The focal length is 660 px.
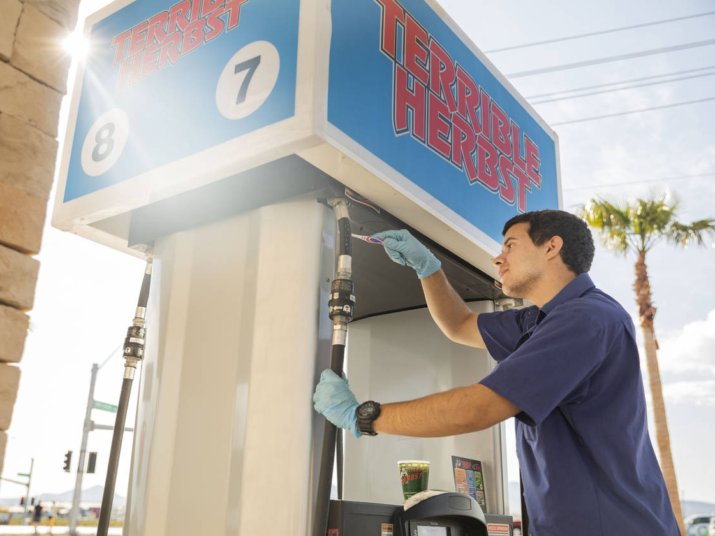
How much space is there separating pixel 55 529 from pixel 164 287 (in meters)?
33.0

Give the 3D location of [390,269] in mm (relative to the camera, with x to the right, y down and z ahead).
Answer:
(161, 6, 3243)

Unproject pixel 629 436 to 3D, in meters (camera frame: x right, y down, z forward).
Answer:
(0.86, 0.53, 2.07)

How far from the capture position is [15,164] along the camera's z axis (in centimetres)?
119

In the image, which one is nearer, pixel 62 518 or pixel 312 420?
pixel 312 420

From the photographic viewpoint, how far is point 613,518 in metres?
1.96

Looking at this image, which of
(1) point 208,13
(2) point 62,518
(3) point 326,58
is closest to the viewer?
(3) point 326,58

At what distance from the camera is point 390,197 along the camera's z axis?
2342 millimetres

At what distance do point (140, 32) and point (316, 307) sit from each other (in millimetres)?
1334

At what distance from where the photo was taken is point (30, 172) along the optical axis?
1.21 meters

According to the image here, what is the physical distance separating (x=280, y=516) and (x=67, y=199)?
1562mm

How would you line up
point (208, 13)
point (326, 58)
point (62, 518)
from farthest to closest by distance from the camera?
point (62, 518)
point (208, 13)
point (326, 58)

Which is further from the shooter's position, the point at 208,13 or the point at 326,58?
the point at 208,13

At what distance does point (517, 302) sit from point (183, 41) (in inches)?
85.2

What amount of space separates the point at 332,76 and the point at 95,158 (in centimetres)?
116

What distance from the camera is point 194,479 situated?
2.28m

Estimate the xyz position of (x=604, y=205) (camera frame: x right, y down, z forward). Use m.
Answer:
(5.91, -1.50, 15.72)

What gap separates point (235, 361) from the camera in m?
2.32

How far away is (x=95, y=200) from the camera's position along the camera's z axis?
8.41ft

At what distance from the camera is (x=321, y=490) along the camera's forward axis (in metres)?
2.03

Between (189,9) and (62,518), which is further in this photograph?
(62,518)

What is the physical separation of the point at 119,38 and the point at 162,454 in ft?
5.50

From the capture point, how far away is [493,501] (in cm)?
335
